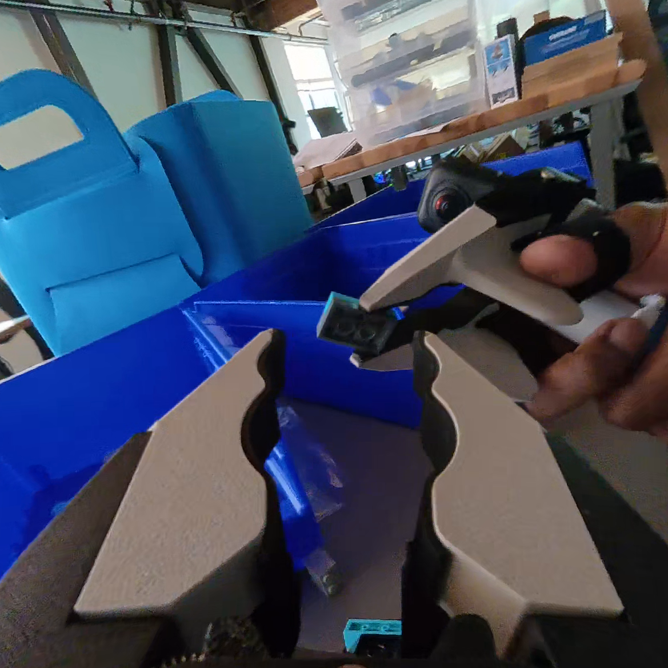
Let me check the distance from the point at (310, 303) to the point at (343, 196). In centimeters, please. 200.3 centimeters
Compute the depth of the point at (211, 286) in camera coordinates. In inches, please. 19.0 inches
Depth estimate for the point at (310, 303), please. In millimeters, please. 317 millimeters
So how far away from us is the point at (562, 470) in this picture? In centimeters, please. 8.0 centimeters
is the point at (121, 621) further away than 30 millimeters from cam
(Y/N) Y
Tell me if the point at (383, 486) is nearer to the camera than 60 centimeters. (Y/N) Y
